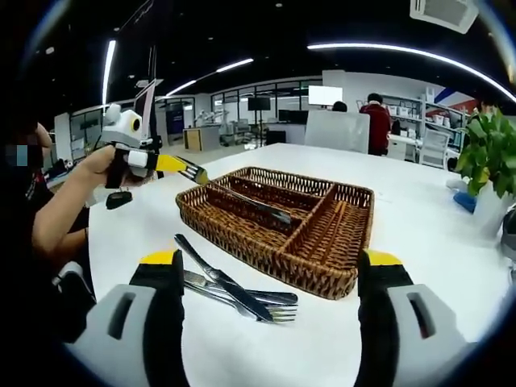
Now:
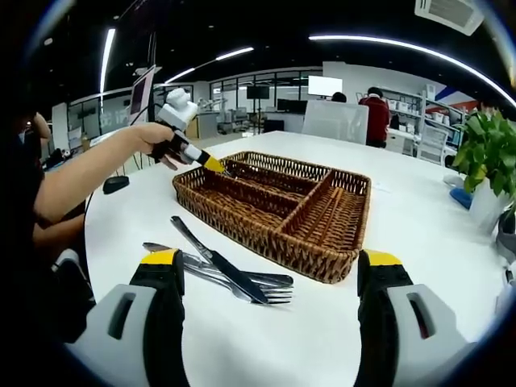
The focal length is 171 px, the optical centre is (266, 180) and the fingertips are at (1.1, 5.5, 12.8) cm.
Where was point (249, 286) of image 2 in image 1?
[253, 304]
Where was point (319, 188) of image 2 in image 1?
[322, 204]
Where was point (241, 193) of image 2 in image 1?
[244, 211]
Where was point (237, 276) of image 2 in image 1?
[242, 294]
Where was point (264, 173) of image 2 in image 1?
[267, 189]
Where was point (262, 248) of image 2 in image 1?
[266, 267]
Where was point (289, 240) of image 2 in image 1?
[292, 260]
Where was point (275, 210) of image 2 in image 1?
[278, 227]
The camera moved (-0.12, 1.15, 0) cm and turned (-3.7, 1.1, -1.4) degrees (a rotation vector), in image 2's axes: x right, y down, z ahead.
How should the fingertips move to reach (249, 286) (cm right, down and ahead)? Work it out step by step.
Match in image 1: (253, 304)
Lens distortion: too large to triangulate
Estimated depth ≈ 16.2 cm
Right of the camera ≈ -1.9 cm
Down from the camera ≈ 11.8 cm
From the fingertips = (right, down, depth) - fingertips = (-1.9, 11.8, 16.2) - (1.1, 5.5, 12.8) = (-3.0, 6.3, 3.4) cm
Between the fingers? no
